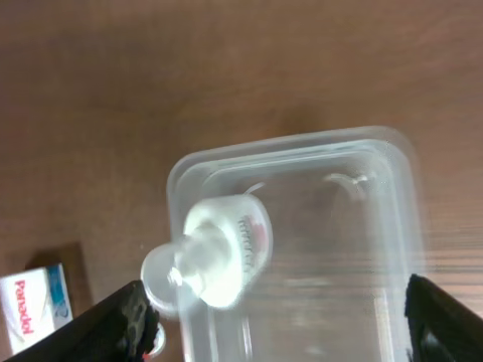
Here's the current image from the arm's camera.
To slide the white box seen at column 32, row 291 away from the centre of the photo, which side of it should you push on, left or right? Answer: right
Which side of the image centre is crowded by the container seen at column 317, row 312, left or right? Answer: right
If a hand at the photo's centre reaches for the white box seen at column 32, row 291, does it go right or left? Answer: left
